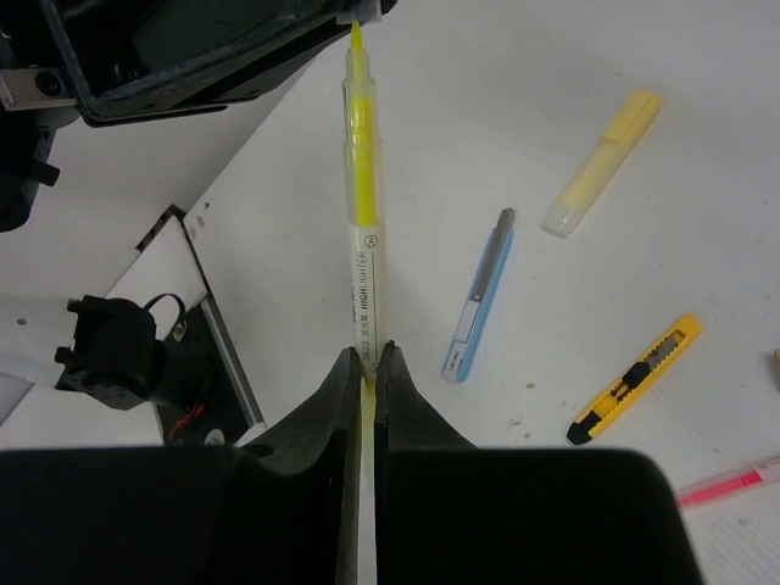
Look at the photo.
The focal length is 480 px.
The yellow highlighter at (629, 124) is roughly 0.022 metres across.
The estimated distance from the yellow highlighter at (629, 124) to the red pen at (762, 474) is 0.231 metres.
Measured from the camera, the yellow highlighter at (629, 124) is 0.334 metres away.
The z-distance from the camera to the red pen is 0.237 metres.
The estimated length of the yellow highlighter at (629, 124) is 0.120 metres.
